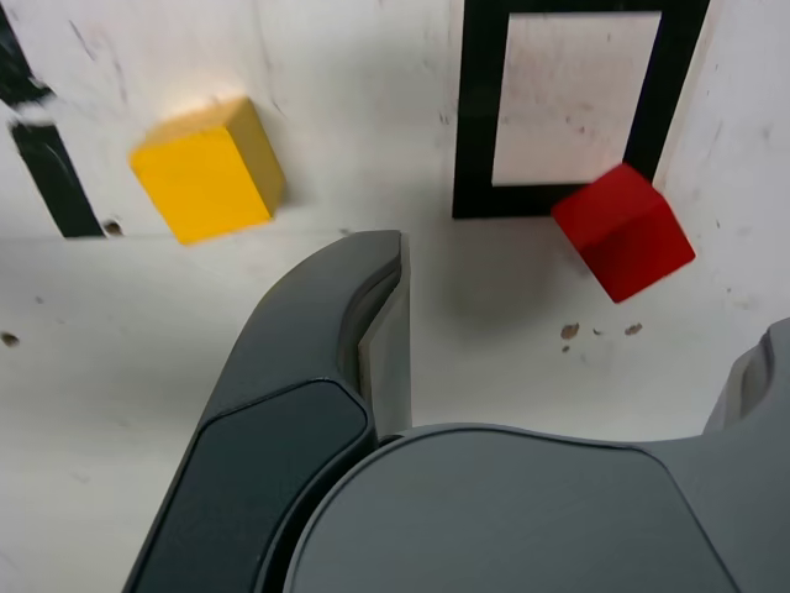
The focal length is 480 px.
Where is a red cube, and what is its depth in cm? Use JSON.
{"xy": [623, 229], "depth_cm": 20.2}
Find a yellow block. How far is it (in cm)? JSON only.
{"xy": [206, 167], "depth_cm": 17.4}
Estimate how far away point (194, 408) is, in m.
0.305
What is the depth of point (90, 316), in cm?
25.9
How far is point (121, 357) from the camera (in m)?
0.277
